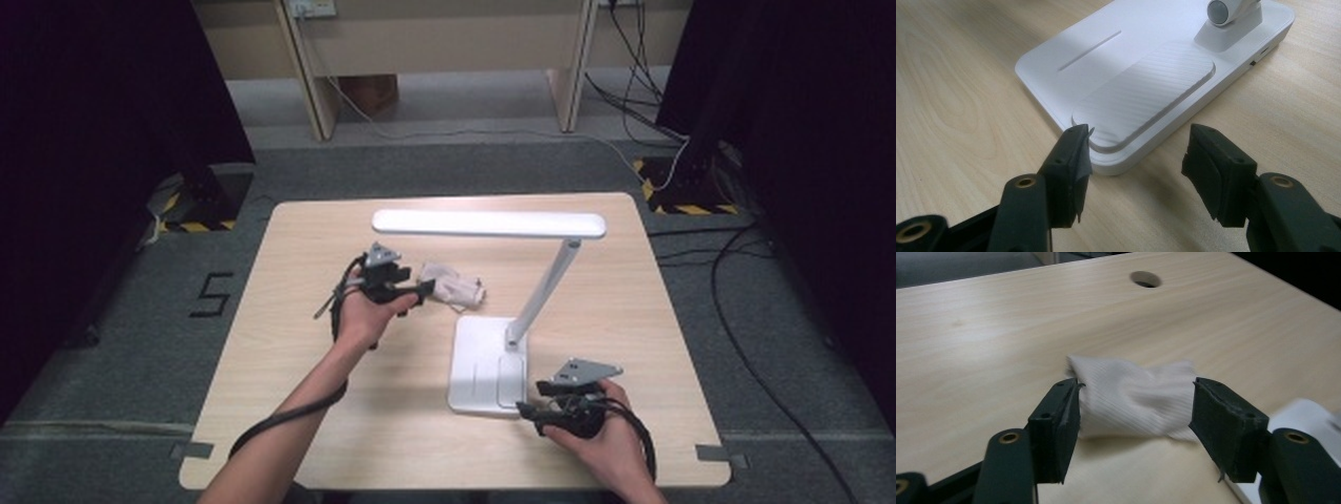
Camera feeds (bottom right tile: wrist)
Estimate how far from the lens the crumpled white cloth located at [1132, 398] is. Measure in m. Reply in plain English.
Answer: I'd say 0.194 meters.
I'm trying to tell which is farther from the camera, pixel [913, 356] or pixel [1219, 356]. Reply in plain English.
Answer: Pixel [1219, 356] lies farther out.
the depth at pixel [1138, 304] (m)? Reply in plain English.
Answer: About 0.299 meters.
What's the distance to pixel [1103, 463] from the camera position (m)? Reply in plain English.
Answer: Somewhere near 0.162 meters.
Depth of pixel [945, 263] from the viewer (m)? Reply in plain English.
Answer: I'd estimate 1.478 meters.
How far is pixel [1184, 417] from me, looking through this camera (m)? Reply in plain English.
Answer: I'd say 0.192 meters.
